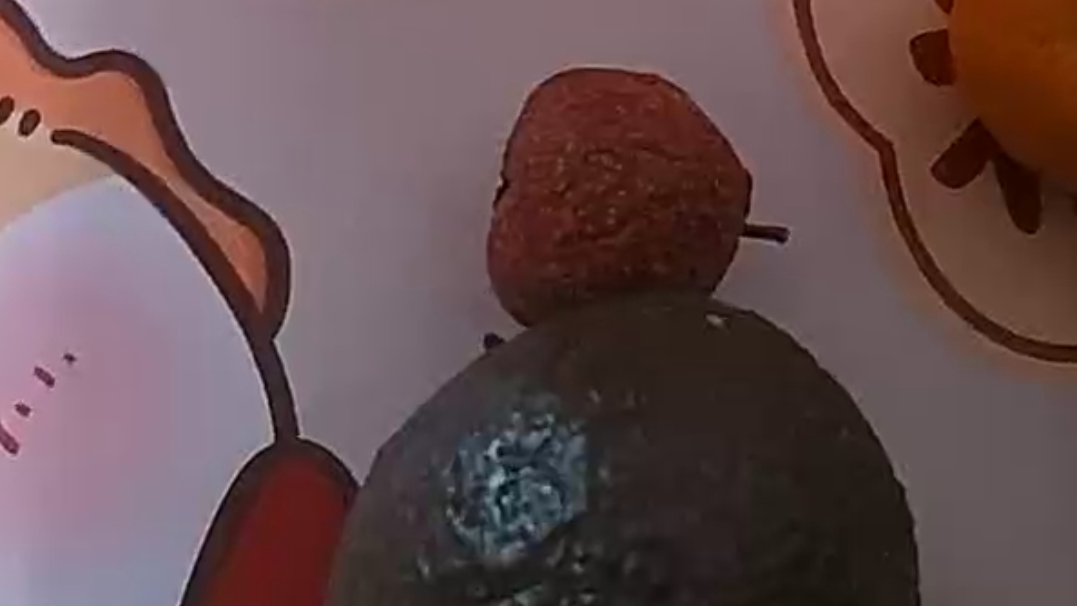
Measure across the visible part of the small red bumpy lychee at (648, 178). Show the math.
Physical size ~ 2.7 cm
Edges: (491, 210), (740, 160)
Size in pixels = sqrt((740 - 491)**2 + (210 - 160)**2) = 254 px
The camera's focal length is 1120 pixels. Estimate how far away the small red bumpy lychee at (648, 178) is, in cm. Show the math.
Distance from the camera = focal length * physical size / size in pixels = 1120 * 2.7 / 254 = 11.9 cm
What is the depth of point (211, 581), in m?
0.130
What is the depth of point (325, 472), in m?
0.134
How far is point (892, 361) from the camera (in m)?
0.143
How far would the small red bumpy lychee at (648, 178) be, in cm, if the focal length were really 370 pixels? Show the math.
Distance from the camera = focal length * physical size / size in pixels = 370 * 2.7 / 254 = 3.9 cm
